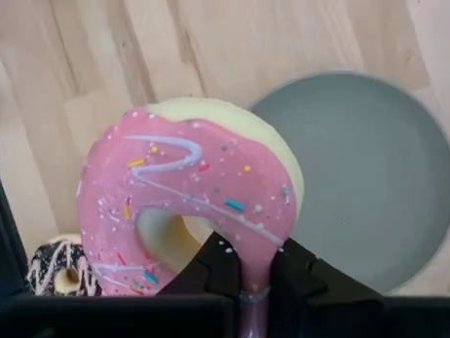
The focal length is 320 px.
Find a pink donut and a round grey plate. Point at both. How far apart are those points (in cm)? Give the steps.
Pink donut: at (174, 166), depth: about 8.5 cm
Round grey plate: at (364, 137), depth: about 27.4 cm
Gap across the image: about 14.6 cm
Depth gap = 27.4 - 8.5 = 18.9 cm
Straight-line distance = sqrt(gap across the image^2 + depth gap^2) = sqrt(14.6^2 + 18.9^2) = 23.9 cm
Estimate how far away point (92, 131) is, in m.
0.307
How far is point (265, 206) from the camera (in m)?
0.082
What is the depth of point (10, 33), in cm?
31.2
